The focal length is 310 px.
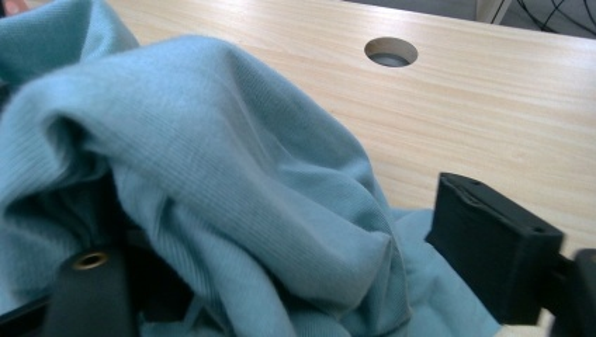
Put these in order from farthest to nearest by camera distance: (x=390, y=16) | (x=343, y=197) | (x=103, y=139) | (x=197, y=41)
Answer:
(x=390, y=16) → (x=343, y=197) → (x=197, y=41) → (x=103, y=139)

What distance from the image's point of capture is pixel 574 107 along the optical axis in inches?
9.50

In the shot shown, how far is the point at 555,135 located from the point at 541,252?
0.22 meters

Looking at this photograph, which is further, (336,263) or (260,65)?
(260,65)

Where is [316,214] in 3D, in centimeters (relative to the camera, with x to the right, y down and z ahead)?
(0.5, 1.0, 7.0)

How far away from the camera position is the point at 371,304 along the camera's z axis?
0.335ft

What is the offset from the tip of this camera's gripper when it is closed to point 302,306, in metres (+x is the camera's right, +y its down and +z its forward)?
(-0.008, 0.025, -0.040)

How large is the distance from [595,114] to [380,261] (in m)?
0.27

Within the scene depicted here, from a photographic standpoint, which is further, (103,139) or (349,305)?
(349,305)

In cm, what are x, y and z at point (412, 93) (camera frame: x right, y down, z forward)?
(9.7, -6.4, 25.5)

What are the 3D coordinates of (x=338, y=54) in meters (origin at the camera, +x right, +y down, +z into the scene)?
(0.039, -0.111, 0.291)

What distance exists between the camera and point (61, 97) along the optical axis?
0.136 feet

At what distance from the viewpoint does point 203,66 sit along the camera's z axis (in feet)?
0.20

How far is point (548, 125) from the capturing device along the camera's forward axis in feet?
0.76

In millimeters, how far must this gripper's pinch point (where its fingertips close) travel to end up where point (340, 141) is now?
21

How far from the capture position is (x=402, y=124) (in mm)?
234

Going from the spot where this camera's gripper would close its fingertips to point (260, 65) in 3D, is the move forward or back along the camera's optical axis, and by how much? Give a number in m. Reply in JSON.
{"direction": "back", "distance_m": 0.029}

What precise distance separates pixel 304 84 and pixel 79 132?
233 millimetres

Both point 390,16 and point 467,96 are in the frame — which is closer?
point 467,96

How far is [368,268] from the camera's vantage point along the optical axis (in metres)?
0.07

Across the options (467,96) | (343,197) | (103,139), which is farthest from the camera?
(467,96)

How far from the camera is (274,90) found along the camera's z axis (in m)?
0.09

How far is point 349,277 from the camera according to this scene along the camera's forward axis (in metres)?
0.07

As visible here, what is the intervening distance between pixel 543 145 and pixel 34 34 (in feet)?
0.96

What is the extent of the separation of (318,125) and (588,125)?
243mm

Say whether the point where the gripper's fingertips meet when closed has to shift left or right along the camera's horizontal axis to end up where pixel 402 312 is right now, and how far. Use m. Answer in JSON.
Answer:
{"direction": "right", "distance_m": 0.028}

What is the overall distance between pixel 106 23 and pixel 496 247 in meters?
0.13
